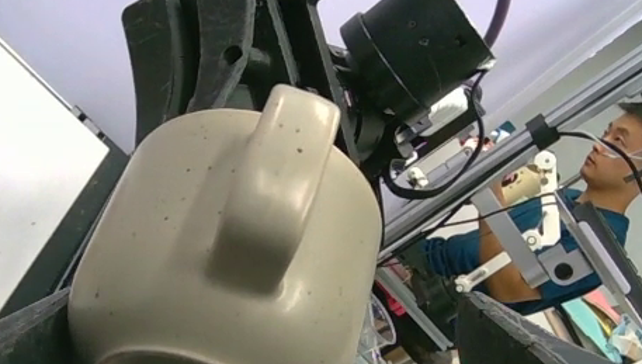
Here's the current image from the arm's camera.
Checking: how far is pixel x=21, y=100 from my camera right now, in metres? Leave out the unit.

0.611

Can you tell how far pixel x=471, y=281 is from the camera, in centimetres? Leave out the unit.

147.2

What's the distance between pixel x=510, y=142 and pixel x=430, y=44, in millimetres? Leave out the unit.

513

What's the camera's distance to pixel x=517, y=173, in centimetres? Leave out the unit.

80.7

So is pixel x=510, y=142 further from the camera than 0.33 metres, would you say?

yes

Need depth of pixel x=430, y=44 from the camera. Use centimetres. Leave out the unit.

28.1

